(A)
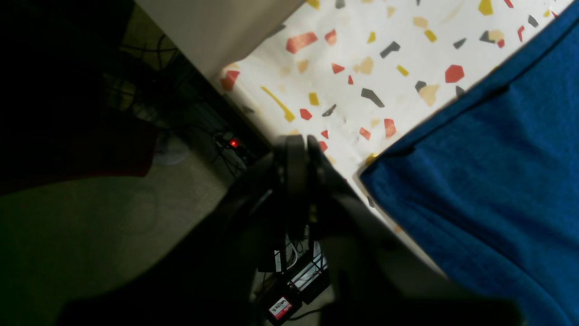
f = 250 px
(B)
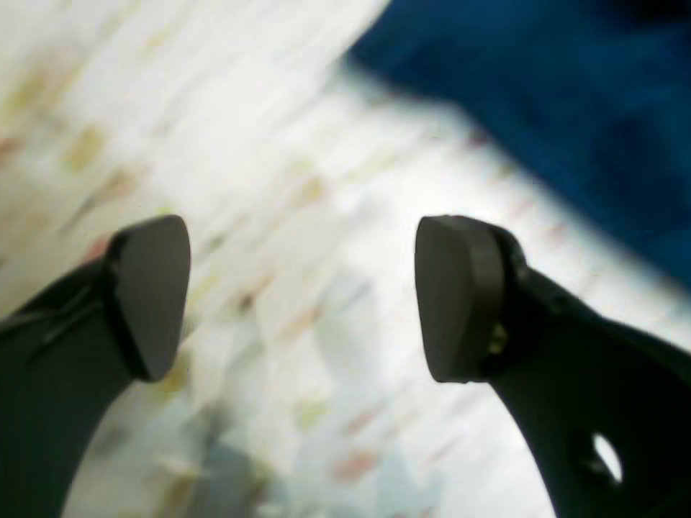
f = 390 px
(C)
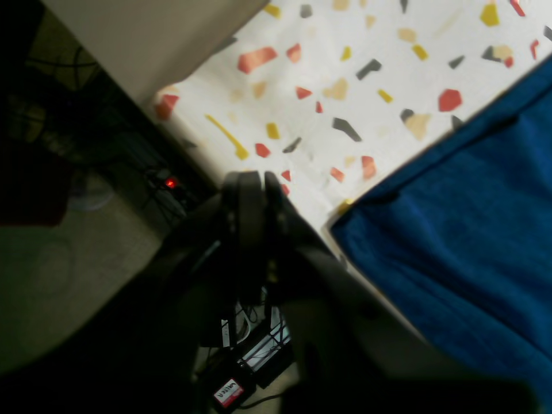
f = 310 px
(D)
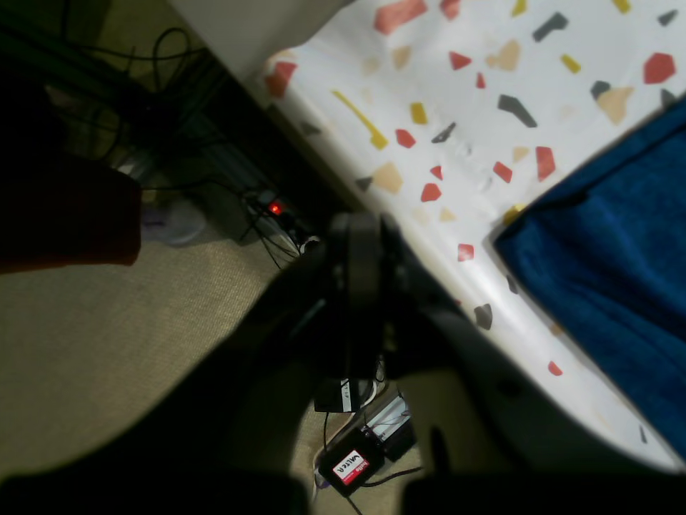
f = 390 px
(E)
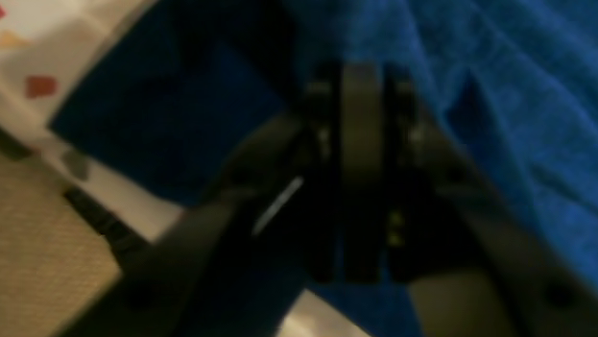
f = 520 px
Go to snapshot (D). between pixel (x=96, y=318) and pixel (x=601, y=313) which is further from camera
pixel (x=96, y=318)

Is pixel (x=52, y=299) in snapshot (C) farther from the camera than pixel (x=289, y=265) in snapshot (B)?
yes

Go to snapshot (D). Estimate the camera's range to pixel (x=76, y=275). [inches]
41.0

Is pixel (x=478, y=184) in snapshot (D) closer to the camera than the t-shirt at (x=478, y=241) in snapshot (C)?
yes

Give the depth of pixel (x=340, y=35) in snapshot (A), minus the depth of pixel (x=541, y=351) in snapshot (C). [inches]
-1.4

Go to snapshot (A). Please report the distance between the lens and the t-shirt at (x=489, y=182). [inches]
7.2

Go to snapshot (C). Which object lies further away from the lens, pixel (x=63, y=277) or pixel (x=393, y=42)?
pixel (x=63, y=277)

